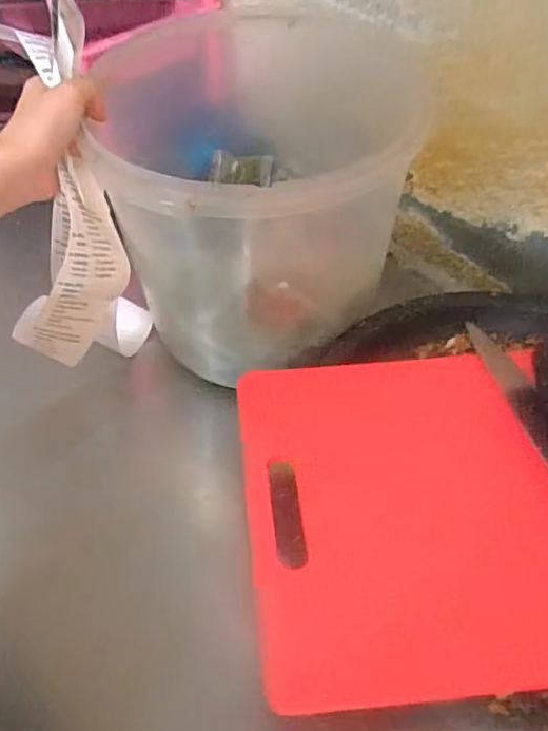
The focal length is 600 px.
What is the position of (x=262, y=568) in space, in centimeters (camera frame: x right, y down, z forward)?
(-0.8, 13.8, 40.1)

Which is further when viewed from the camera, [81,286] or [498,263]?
[498,263]

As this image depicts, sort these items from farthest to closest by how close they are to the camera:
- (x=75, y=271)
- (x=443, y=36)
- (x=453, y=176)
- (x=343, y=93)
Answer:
(x=343, y=93) → (x=453, y=176) → (x=443, y=36) → (x=75, y=271)

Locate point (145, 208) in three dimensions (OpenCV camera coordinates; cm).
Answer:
(-8.2, -10.0, 38.3)

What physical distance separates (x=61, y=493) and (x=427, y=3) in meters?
0.561

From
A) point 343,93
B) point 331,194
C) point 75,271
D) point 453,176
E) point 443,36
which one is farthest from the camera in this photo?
point 343,93

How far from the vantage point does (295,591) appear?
39.1cm

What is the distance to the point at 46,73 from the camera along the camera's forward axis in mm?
424

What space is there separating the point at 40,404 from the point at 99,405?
0.066m

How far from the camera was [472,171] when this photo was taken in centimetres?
55.4

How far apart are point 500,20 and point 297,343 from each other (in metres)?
0.291

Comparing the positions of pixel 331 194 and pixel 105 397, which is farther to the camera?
pixel 105 397

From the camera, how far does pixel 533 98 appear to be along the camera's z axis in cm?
47.9

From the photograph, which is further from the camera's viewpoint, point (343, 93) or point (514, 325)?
point (343, 93)

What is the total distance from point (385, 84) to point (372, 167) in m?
0.249

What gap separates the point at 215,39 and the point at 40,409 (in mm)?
403

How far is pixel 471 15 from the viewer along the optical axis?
0.480 meters

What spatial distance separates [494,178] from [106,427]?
0.442 metres

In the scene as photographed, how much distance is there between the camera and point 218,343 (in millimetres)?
511

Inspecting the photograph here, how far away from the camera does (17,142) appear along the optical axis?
38.7 cm

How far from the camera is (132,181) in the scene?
0.382m

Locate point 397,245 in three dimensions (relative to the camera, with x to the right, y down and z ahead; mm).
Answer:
(137, -133, 674)

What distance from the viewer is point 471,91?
51.5 centimetres
